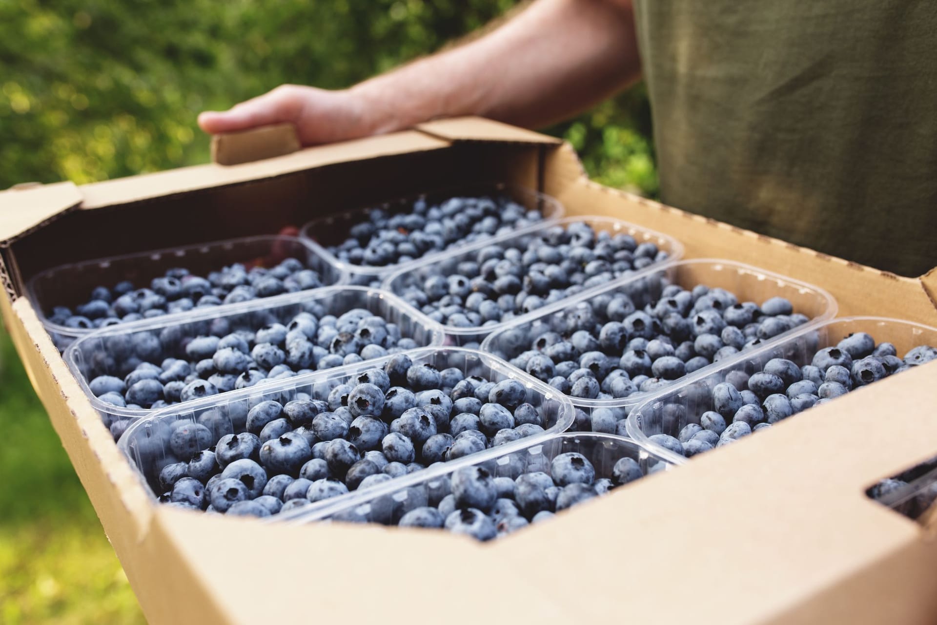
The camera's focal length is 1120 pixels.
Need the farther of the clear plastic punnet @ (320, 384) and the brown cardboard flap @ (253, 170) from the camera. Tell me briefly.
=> The brown cardboard flap.
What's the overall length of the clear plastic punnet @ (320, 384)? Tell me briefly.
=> 18.0 cm, roughly.
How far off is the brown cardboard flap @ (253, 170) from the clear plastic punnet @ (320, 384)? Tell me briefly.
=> That's roughly 18.3 cm.
